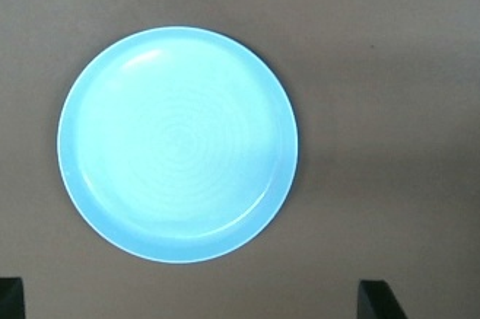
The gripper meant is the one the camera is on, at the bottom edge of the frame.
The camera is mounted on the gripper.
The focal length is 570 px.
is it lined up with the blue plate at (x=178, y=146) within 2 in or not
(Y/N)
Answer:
Y
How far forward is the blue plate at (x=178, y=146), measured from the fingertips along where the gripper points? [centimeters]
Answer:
28.5 cm from the fingertips.
